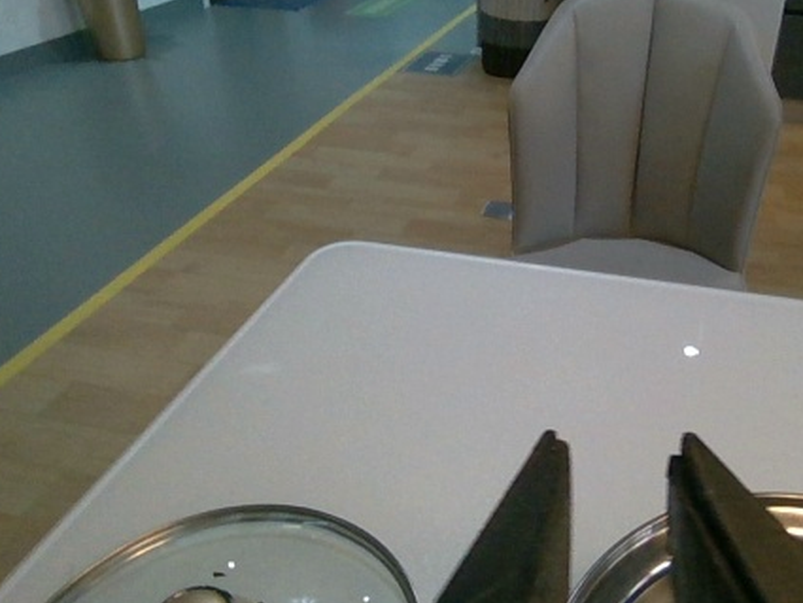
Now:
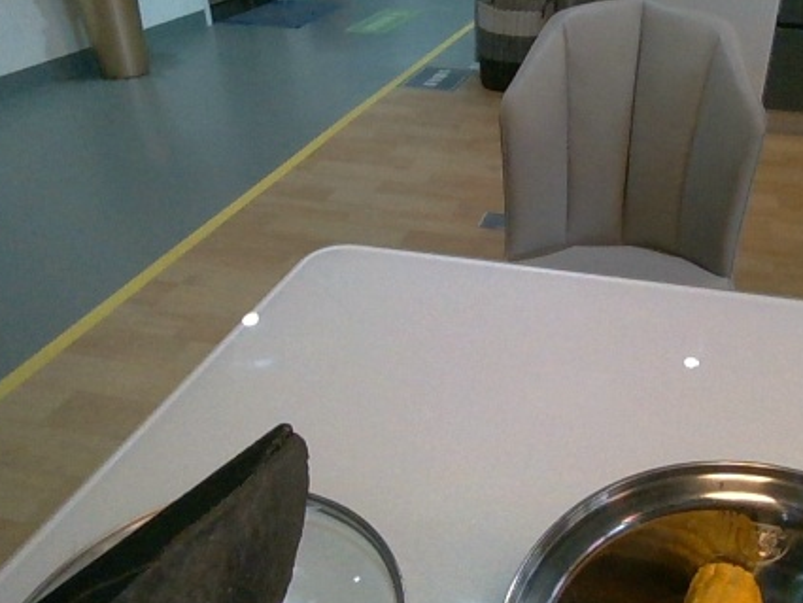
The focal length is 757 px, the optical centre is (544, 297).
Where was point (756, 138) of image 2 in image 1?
[772, 131]
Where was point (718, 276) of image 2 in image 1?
[729, 272]
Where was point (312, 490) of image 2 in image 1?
[319, 507]
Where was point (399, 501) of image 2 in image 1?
[414, 518]
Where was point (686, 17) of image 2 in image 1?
[701, 5]
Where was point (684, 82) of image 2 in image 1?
[698, 72]
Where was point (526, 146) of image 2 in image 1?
[534, 136]
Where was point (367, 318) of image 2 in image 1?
[376, 319]
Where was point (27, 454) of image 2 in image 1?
[23, 446]
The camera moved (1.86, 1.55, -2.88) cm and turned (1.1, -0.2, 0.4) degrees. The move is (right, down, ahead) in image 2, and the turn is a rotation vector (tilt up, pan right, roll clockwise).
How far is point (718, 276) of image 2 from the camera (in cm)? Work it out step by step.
In image 1: (729, 272)
Lens distortion: small
With the camera's turn undone = (729, 272) rotated by (-1.1, 0.2, -0.4) degrees = (732, 285)
Shift in x = 732 - 718 = 14 px
Pixels from centre = 732 - 544 = 188 px
Depth = (focal length * move right - pixels from centre * move ahead) / shift = (757 * 1.86 - 188 * (-2.88)) / 14 = (1408.02 - (-541.44)) / 14 = 1949.46 / 14 = 139.2 cm
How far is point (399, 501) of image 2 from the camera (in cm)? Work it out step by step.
In image 1: (414, 518)
Lens distortion: small
With the camera's turn undone = (414, 518) rotated by (-1.1, 0.2, -0.4) degrees = (418, 535)
Shift in y = 535 - 501 = 34 px
Pixels from centre = 535 - 297 = 238 px
Depth = (focal length * move down - pixels from centre * move ahead) / shift = (757 * 1.55 - 238 * (-2.88)) / 34 = (1173.35 - (-685.44)) / 34 = 1858.79 / 34 = 54.7 cm
